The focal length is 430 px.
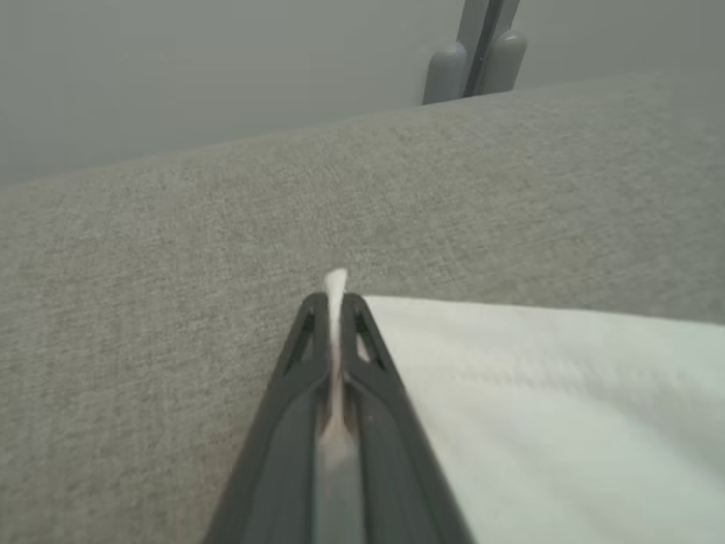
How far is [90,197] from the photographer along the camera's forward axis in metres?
0.143

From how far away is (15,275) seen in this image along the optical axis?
0.121 m

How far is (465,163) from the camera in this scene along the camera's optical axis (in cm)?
16.0

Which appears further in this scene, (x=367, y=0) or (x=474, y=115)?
(x=367, y=0)

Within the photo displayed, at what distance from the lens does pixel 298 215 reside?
14.0 centimetres

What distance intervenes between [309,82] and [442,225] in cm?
32.5

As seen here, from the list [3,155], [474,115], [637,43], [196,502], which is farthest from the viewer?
[637,43]

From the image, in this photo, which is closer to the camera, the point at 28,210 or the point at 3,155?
the point at 28,210

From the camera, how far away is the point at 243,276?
122mm

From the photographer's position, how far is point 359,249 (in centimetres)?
13.2

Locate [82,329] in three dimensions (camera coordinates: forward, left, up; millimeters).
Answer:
(109, 74, -15)

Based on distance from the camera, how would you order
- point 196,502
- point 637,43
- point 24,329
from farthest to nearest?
point 637,43 > point 24,329 > point 196,502

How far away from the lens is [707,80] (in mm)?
206

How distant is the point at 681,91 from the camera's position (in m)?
0.197

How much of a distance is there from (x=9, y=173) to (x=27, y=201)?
285 mm

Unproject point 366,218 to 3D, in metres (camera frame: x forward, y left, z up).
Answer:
(0.141, -0.001, 0.018)

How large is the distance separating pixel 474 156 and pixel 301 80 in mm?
294

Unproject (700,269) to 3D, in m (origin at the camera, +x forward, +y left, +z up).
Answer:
(0.131, -0.102, 0.001)

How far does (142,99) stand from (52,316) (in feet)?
1.035

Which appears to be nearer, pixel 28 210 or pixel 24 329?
pixel 24 329

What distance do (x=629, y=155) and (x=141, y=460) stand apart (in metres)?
0.187

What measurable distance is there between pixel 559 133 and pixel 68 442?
0.623ft

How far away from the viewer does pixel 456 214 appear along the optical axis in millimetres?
143
